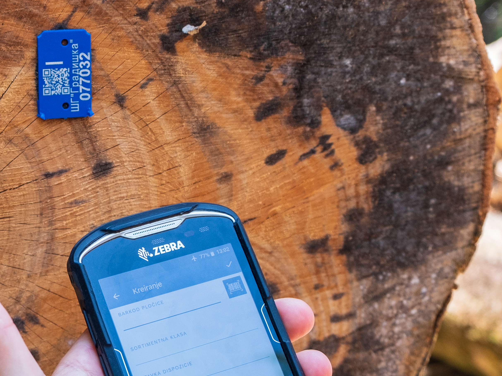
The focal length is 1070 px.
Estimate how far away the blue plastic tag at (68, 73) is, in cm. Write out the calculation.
Endpoints: (62, 29), (65, 118)
Physical size ≈ 3.8 cm
Size in pixels = √((65 − 62)² + (118 − 29)²) = 89 px
Distance from the camera = focal length × physical size ÷ size in pixels = 1070 × 3.8 ÷ 89 = 45.7 cm
